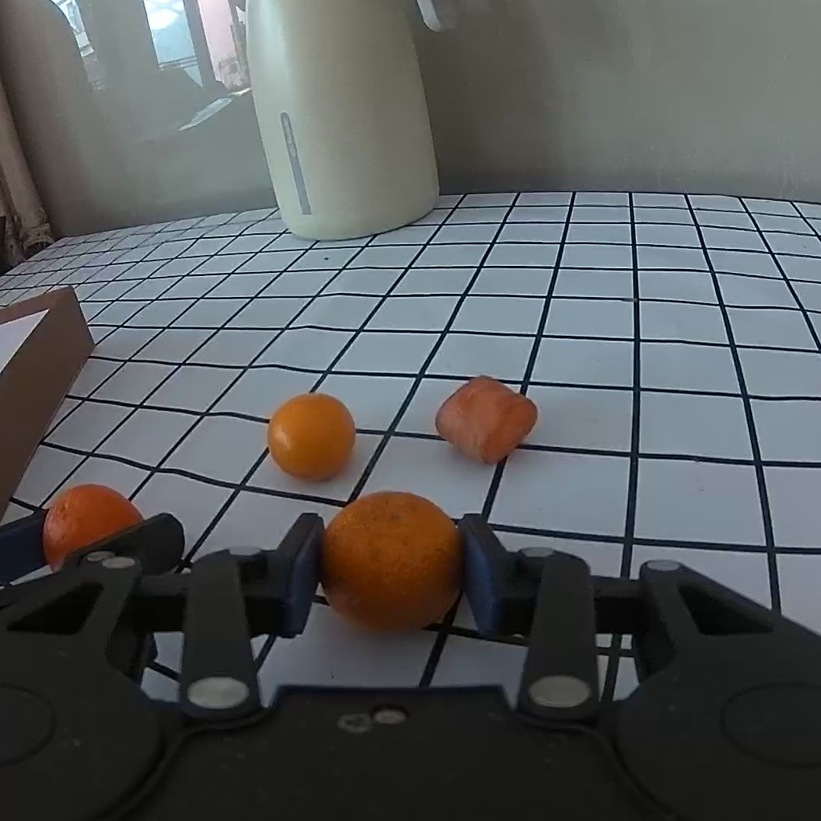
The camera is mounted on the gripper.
Q1. If a robot that mixes up left and right were told to grab the one on the left in this view, which of the orange carrot chunk or the mandarin located at <87, 513> would it grab?
A1. the orange carrot chunk

Q2. Going left to right through the image, is the mandarin located at <87, 513> the first of the mandarin located at <87, 513> and the round orange located at <389, 562> you would count?
A2. yes

Q3. If this picture were rotated 90 degrees counterclockwise, which of the round orange located at <389, 562> or the orange carrot chunk would be further left?
A3. the orange carrot chunk

Q4. If the items were numbered upward starting from the bottom of the picture, which of the orange carrot chunk or the round orange located at <389, 562> gets the larger number?
A4. the orange carrot chunk

Q5. In 'the round orange located at <389, 562> is ___ the camera than the orange carrot chunk', which phrase, farther from or closer to, would make the sentence wrong?
A5. farther from

